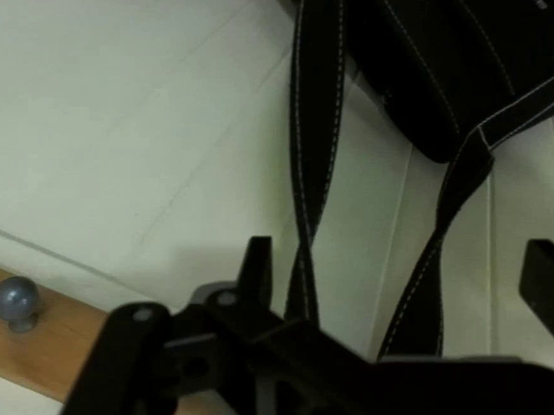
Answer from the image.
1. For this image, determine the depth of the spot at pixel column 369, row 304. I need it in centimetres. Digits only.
33
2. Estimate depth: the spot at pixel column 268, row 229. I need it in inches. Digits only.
14
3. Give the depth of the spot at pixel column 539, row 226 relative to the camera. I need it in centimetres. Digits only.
42
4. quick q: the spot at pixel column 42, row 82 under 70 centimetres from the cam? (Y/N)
Y
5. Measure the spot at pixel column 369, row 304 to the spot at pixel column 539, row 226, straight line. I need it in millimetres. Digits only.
209
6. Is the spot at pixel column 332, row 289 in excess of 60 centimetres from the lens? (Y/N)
N
